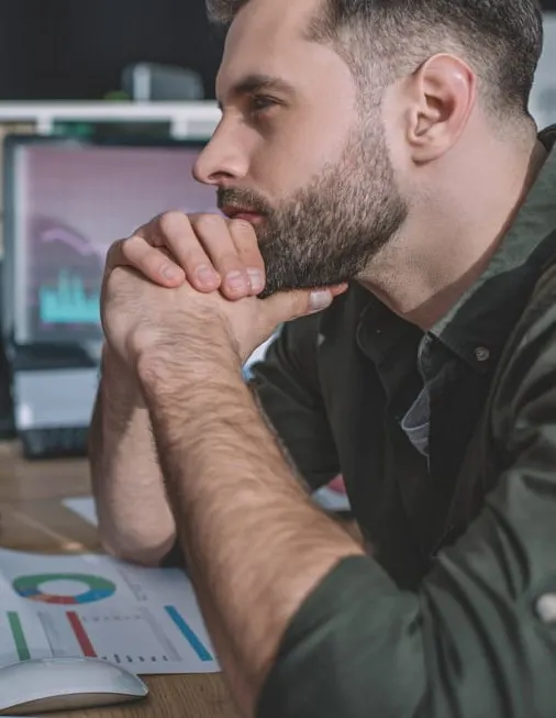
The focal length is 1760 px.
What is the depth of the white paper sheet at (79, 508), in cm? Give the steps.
Endpoints: (62, 500), (97, 525)
True span ≈ 3.3 cm
Span in the image = √((97 − 62)² + (525 − 500)²) = 43 px
Distance from the camera = focal length × true span ÷ span in the image = 1760 × 3.3 ÷ 43 = 135.1 cm
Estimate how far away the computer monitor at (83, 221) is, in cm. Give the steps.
Endpoints: (4, 209), (214, 208)
True span ≈ 19.0 cm
Span in the image = √((214 − 4)² + (209 − 208)²) = 210 px
Distance from the camera = focal length × true span ÷ span in the image = 1760 × 19.0 ÷ 210 = 159.2 cm
